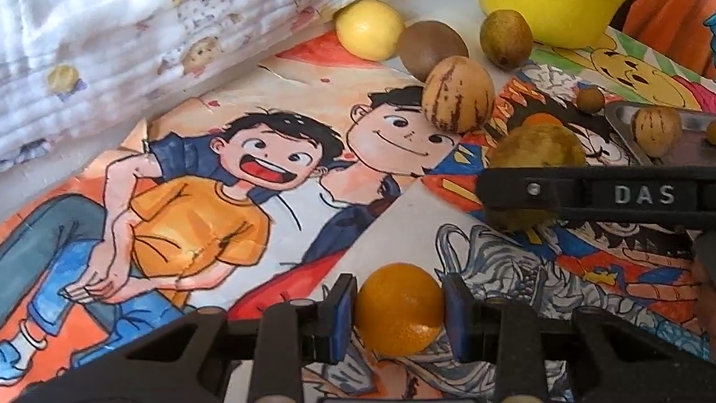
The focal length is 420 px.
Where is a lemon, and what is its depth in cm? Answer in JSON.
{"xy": [371, 27], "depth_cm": 32.8}
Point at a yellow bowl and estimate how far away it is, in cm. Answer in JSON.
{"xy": [566, 13], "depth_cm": 40.2}
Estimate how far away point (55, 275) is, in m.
0.141
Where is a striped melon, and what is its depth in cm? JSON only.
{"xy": [459, 93], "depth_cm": 26.3}
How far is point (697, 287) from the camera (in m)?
0.208
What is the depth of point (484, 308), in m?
0.105
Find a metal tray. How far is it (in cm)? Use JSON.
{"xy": [693, 152], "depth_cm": 32.9}
